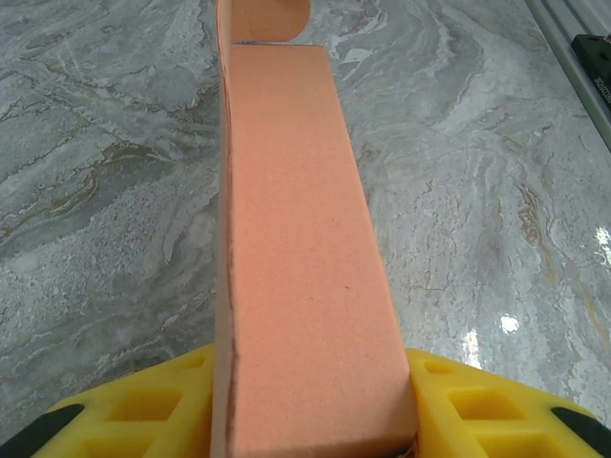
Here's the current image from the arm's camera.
Question: Is the separation between pixel [137, 325] and the camera under 0.08 metres? True or false?
Answer: false

Question: Need to know if pixel [177, 256] is further from the camera than the box at [296, 239]. True or false?
Answer: true

Question: Along the viewing direction, how far away is pixel [590, 407]?
Answer: Maybe 0.173 metres.

Question: distance camera pixel [279, 56]
Answer: Roughly 0.134 metres.

Question: does the camera sit more than 0.08 metres from pixel [136, 301]
True or false?
Answer: true

Question: What distance is pixel [477, 67] from the camera at?
Answer: Somewhere near 0.352 metres.

Question: Tell me how far it is between pixel [590, 407] and the box at [296, 239].
Answer: About 0.178 metres, straight-line.

